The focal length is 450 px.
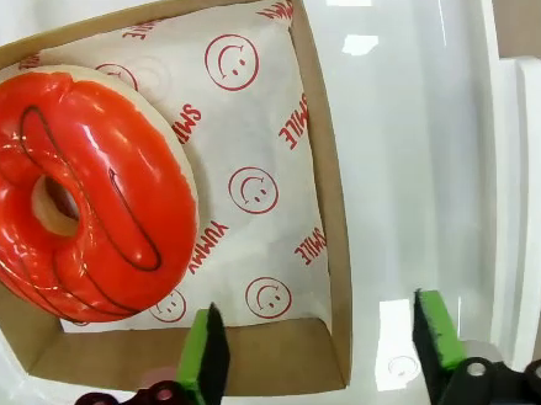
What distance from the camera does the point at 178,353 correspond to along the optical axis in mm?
173

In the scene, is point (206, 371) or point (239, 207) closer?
point (206, 371)

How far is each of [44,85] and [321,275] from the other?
114 mm

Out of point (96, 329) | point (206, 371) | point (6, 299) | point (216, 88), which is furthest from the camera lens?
point (96, 329)

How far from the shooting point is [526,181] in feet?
0.40

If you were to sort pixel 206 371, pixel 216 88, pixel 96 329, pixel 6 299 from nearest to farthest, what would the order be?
pixel 206 371 < pixel 216 88 < pixel 6 299 < pixel 96 329

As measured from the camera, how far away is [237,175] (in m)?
0.15

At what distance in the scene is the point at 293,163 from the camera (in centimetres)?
14.8

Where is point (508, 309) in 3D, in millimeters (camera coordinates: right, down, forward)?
(86, 40, 144)

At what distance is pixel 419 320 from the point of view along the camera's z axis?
0.13m

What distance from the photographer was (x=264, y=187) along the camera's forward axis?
0.15 m

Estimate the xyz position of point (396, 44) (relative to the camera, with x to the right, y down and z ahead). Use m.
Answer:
(0.040, -0.050, 0.132)

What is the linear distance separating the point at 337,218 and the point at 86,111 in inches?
3.23

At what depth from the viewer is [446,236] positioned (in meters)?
0.15

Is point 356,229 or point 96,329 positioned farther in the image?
point 96,329

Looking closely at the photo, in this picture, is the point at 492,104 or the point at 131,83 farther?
the point at 131,83

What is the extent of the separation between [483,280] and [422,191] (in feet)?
0.14

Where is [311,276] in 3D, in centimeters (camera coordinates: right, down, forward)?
(1.5, 2.7, 16.4)

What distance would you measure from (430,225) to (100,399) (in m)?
0.12

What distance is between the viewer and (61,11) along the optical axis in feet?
0.46

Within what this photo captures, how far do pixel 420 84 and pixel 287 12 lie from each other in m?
0.05

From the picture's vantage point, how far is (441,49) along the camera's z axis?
0.13 m
